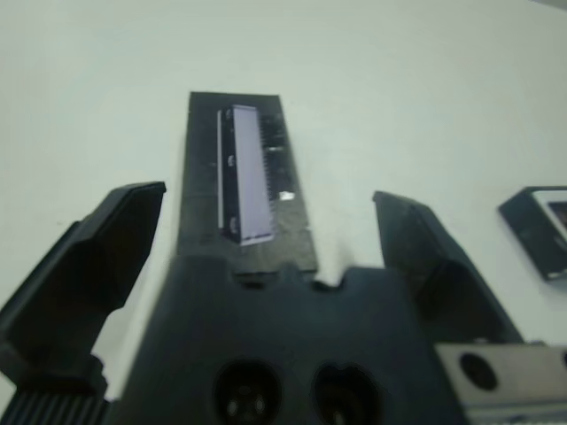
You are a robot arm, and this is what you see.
> need distance the spot at pixel (x=483, y=49) to the spot at pixel (x=94, y=181)
Answer in centimeters.
around 41.2 cm
> i need the depth for the spot at pixel (x=391, y=181)
Answer in centimeters.
around 15.8 cm
> how far away is the spot at pixel (x=483, y=49) from the camera in this shot
Answer in centimeters.
around 29.4 cm
> How far away does the spot at pixel (x=257, y=235) sit from the point where this was shot, in centimeters?
around 10.5 cm
